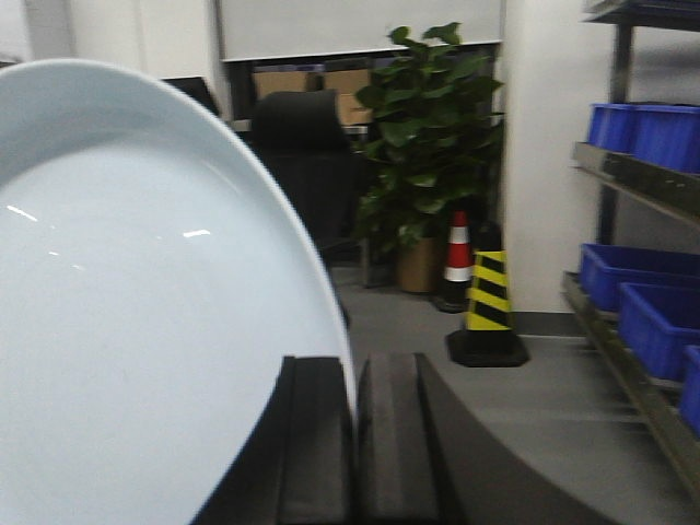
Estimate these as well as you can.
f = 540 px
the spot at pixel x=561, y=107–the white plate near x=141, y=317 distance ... 237.7 centimeters.
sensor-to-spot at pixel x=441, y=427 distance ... 8.2 centimeters.
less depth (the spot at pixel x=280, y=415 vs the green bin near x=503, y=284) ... Not in frame.
